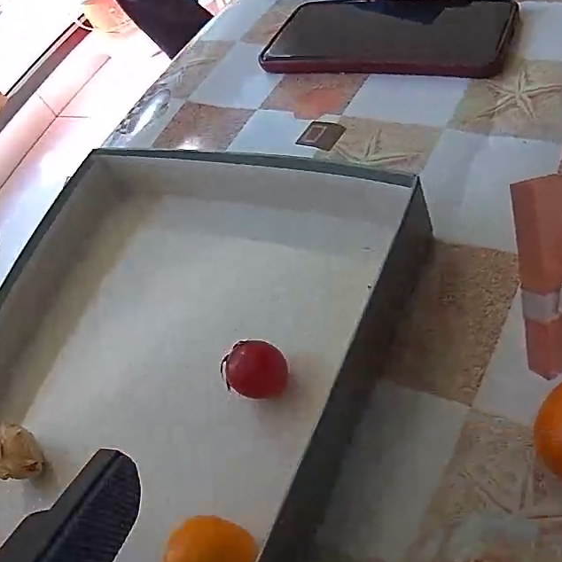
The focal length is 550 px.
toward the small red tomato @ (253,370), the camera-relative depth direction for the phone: closer
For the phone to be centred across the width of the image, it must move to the left.
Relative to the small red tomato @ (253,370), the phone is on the right in the image.
